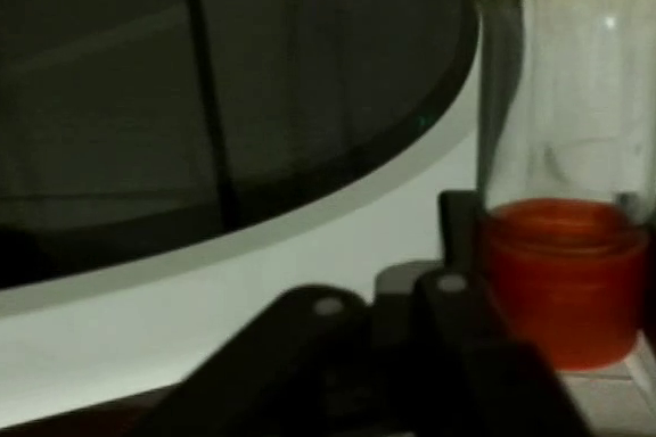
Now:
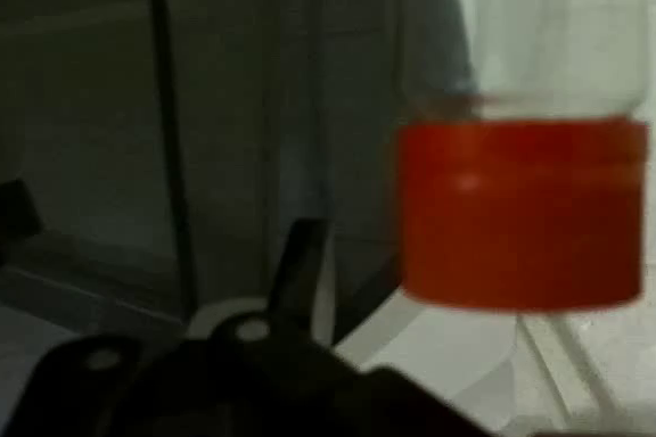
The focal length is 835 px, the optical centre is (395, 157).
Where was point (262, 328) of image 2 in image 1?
on the gripper
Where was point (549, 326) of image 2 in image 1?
hidden
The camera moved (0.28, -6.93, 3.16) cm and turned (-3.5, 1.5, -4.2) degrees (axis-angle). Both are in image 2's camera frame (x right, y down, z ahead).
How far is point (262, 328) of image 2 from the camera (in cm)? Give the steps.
In image 1: it moves with the camera, so can't triangulate
Depth ~ 11.5 cm
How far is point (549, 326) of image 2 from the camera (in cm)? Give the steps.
In image 1: hidden, so can't triangulate
Depth ~ 35.2 cm
